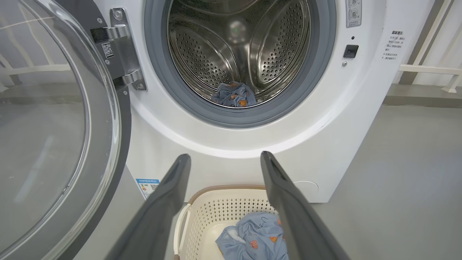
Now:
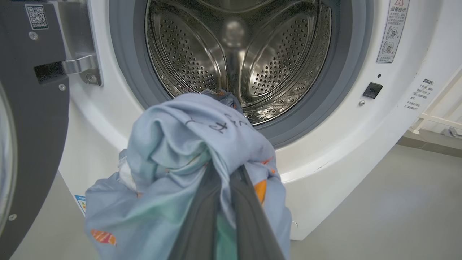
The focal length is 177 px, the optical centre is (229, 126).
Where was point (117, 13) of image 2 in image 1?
[150, 38]
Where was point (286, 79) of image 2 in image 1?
[292, 60]
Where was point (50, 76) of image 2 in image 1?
[117, 86]
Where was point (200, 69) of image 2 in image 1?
[214, 68]
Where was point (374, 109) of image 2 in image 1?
[357, 67]
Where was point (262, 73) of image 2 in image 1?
[268, 60]
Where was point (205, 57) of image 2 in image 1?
[217, 58]
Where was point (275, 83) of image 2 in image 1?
[282, 67]
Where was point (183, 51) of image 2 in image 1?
[198, 56]
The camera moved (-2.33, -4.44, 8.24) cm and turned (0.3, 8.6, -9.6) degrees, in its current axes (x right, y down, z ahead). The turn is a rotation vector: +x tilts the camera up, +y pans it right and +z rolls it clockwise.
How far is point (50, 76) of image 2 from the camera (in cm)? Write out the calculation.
Same point in image 1: (117, 86)
Lens distortion: too large to triangulate
Depth: about 17.9 cm
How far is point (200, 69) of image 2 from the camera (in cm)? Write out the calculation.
Same point in image 1: (214, 68)
Lens distortion: small
Without the rotation = (214, 68) rotated by (-0.3, -8.6, 9.6) degrees = (197, 64)
Parallax in y = 64 - 69 = -5 px, too small to triangulate
Depth: about 56.0 cm
